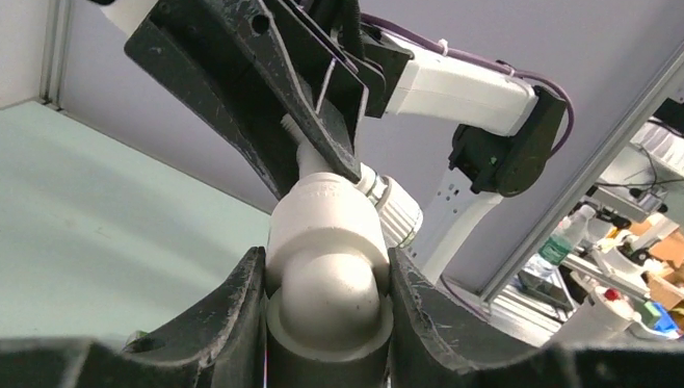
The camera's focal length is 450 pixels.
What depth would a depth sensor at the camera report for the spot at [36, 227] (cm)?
63.0 cm

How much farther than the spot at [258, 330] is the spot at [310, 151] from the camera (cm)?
9.2 cm

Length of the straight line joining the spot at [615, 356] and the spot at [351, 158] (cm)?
15.4 cm

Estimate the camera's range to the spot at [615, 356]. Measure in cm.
3.3 cm

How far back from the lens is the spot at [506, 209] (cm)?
90.5 cm

